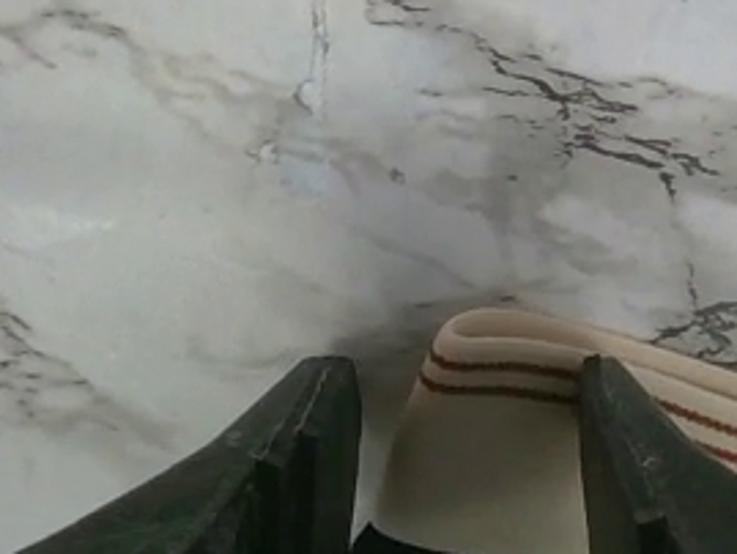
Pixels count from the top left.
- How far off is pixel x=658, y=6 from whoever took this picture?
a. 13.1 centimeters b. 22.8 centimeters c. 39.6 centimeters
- a
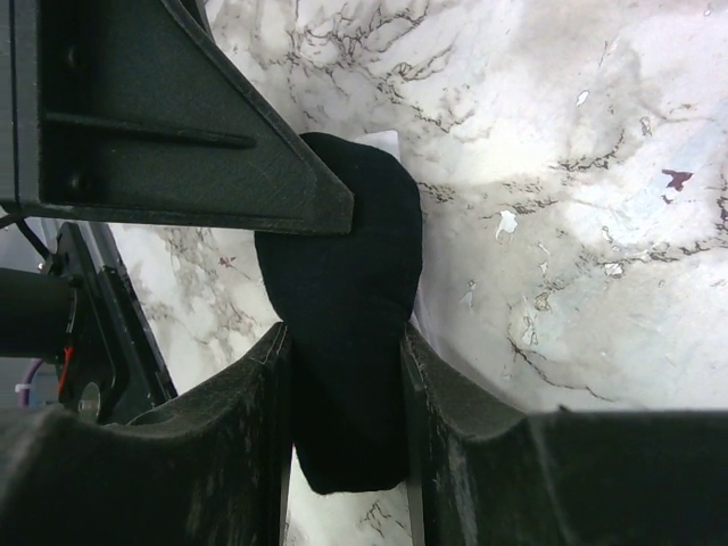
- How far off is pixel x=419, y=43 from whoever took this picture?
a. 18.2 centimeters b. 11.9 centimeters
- a
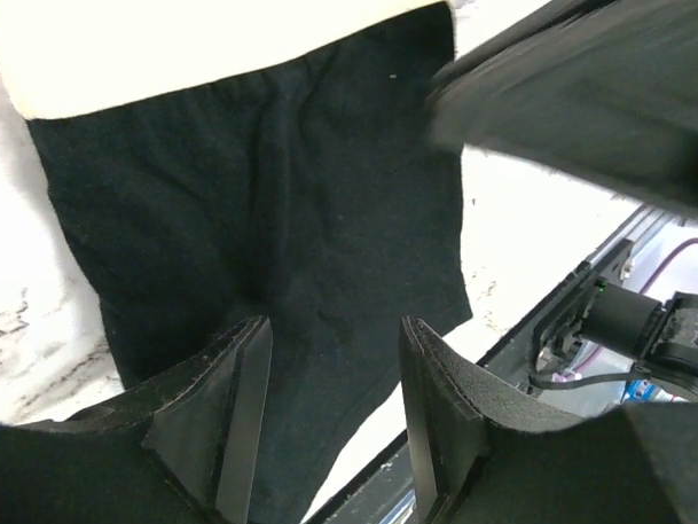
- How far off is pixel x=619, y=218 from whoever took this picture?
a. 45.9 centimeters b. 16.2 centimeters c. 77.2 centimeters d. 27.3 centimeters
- a
